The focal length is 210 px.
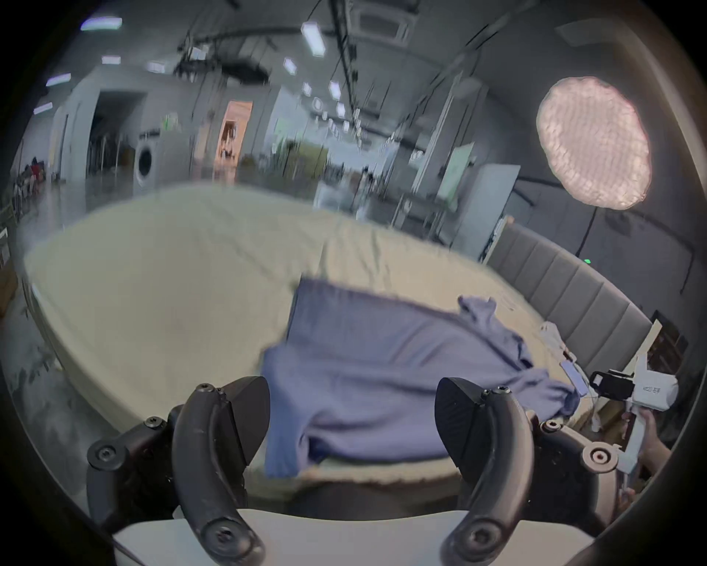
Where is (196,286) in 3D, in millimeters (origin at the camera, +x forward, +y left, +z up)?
(293, 269, -5)

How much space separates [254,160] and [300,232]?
676.6 cm

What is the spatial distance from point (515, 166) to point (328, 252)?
127.11 inches

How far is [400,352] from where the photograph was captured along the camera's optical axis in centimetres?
32.4

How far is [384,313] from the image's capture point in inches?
15.98

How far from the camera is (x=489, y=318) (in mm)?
541

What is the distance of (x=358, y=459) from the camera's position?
165 millimetres

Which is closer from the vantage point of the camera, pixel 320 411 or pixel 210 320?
pixel 320 411

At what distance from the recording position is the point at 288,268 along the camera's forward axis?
17.36 inches

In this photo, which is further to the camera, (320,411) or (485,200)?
(485,200)

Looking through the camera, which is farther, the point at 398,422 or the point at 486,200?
the point at 486,200

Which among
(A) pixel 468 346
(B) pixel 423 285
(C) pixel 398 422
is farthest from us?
(B) pixel 423 285

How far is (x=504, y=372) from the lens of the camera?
1.109ft

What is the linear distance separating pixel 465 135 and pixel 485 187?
11.778 feet

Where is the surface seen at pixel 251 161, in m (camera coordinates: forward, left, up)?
(5.449, 3.259, 3.886)

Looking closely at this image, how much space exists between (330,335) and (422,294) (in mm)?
339

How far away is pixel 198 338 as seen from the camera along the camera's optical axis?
8.77 inches

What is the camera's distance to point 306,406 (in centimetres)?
18.8

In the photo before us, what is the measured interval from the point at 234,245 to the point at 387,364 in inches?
16.84

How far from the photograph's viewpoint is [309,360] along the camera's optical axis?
10.06 inches

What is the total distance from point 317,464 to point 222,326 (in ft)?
0.707

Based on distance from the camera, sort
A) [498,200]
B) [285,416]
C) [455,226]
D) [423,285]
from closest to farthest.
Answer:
[285,416]
[423,285]
[498,200]
[455,226]

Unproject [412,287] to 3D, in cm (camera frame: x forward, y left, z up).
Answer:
(58.1, -16.7, -0.9)
